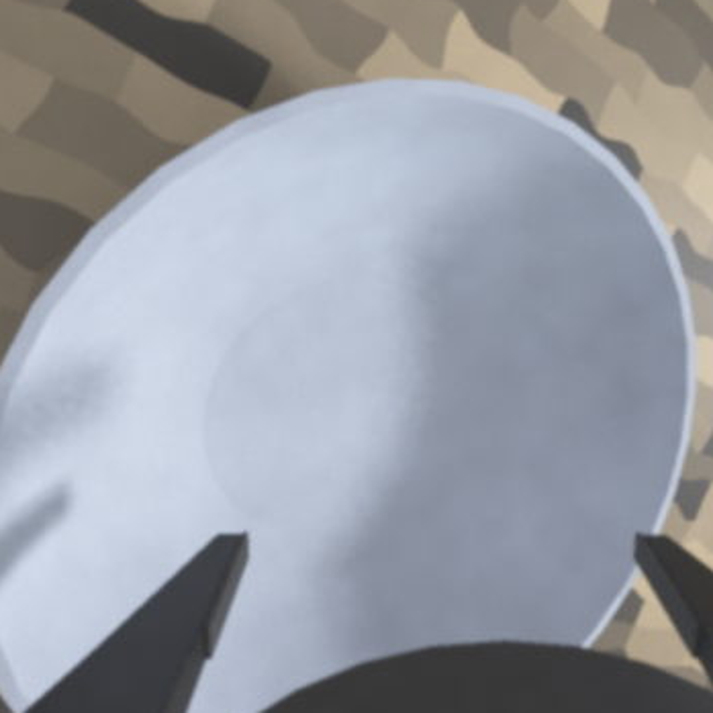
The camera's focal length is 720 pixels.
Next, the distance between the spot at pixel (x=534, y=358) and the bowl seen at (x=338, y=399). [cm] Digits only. 6.2
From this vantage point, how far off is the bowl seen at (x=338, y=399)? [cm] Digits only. 20.7
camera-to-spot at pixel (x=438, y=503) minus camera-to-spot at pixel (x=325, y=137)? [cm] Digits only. 8.3
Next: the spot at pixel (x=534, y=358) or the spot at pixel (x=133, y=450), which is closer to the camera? spot at pixel (x=133, y=450)
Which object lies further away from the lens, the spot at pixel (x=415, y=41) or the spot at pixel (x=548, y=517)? spot at pixel (x=548, y=517)
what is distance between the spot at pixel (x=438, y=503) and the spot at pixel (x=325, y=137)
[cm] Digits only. 12.8
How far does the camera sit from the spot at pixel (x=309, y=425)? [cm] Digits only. 20.6
